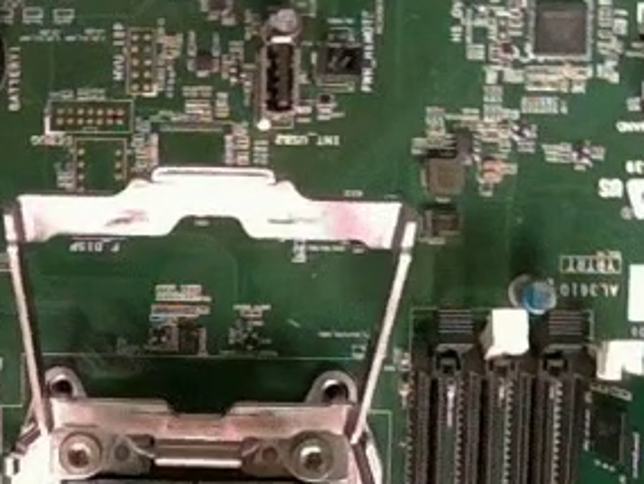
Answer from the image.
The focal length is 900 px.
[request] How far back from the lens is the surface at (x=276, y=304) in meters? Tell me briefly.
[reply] Estimated at 0.18 meters.
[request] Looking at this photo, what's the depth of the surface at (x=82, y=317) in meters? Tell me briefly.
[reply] About 0.18 meters.
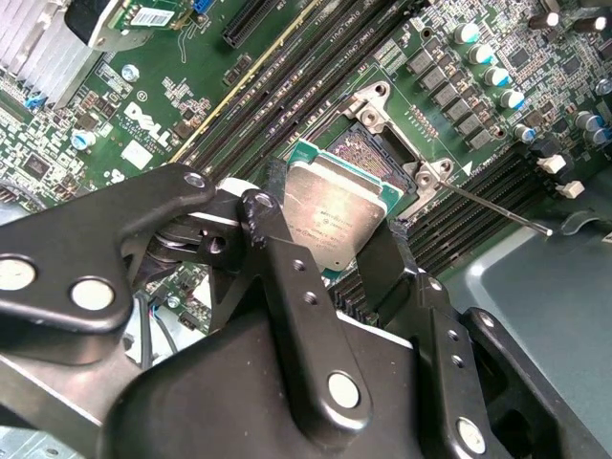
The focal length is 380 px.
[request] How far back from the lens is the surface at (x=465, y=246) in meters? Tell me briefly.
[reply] Estimated at 0.23 meters.
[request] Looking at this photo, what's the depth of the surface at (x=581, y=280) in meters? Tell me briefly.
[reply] About 0.18 meters.
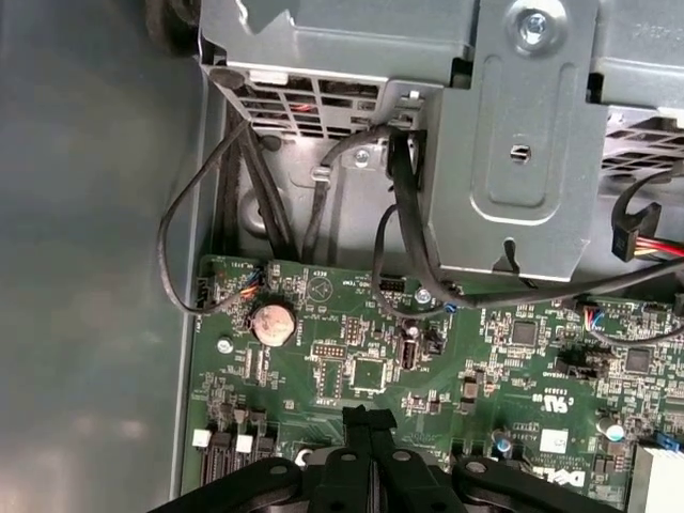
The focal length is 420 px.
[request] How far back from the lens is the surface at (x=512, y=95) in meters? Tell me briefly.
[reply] Estimated at 0.12 meters.
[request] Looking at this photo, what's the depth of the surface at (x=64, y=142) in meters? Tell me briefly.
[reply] About 0.11 meters.
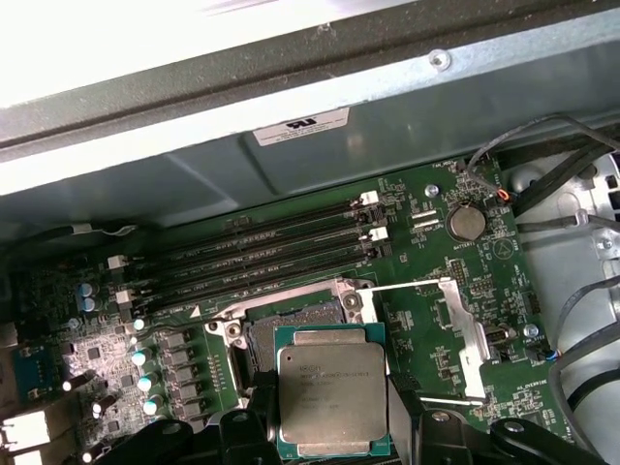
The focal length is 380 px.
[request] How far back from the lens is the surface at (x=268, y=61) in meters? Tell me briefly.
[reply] Estimated at 0.08 meters.
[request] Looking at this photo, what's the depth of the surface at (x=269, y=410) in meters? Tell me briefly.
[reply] About 0.13 meters.
